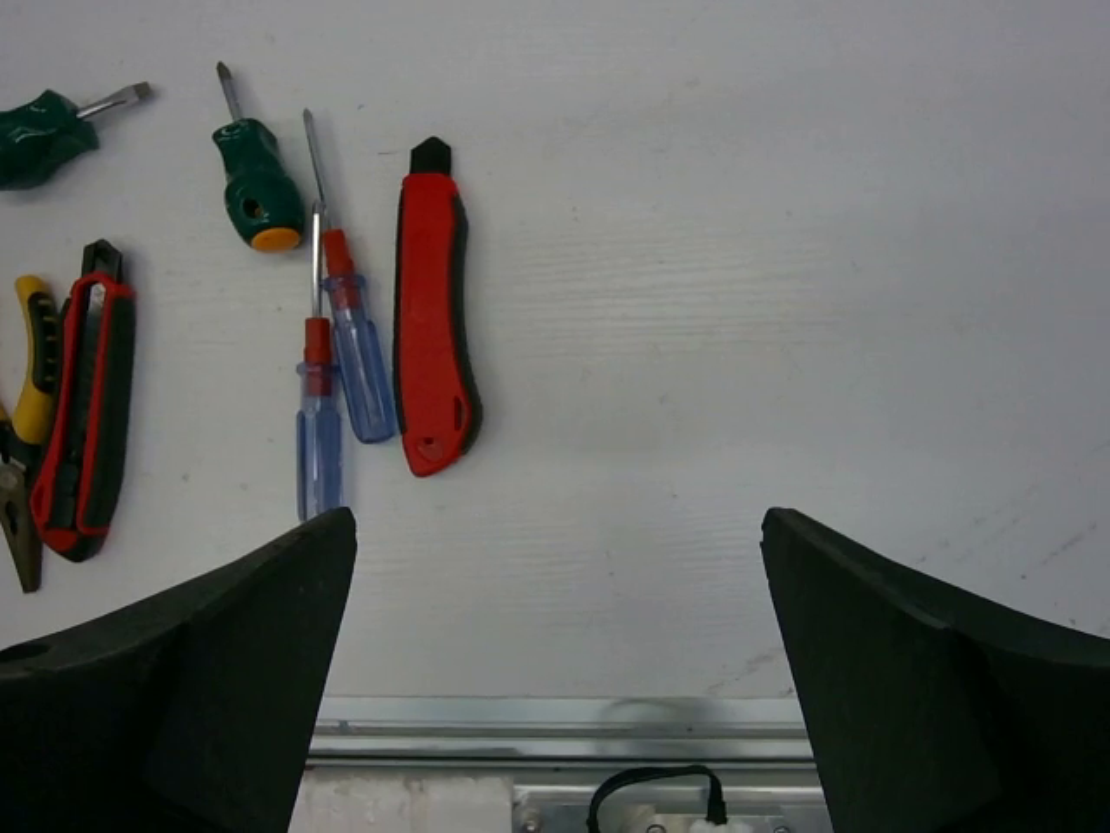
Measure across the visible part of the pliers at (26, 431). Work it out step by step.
Physical size ≈ 14.6 cm
Edges: (14, 563), (40, 280)
Size in the image = sqrt((40 - 14)^2 + (563 - 280)^2) = 284 px
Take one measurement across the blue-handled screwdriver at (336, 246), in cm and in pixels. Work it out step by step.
Physical size ≈ 16.6 cm
Edges: (307, 109), (378, 442)
Size in the image = sqrt((378 - 307)^2 + (442 - 109)^2) = 340 px
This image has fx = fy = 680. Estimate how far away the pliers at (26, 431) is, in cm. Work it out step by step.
Depth = focal length * physical size / size in the image = 680 * 14.6 / 284 = 35.0 cm
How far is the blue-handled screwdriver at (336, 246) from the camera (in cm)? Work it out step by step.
Depth = focal length * physical size / size in the image = 680 * 16.6 / 340 = 33.2 cm
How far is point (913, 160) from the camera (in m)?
0.31
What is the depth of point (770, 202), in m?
0.32
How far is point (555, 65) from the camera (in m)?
0.32
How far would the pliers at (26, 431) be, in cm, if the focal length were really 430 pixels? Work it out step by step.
Depth = focal length * physical size / size in the image = 430 * 14.6 / 284 = 22.1 cm
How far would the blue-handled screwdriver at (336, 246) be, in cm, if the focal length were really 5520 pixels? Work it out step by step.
Depth = focal length * physical size / size in the image = 5520 * 16.6 / 340 = 269.5 cm
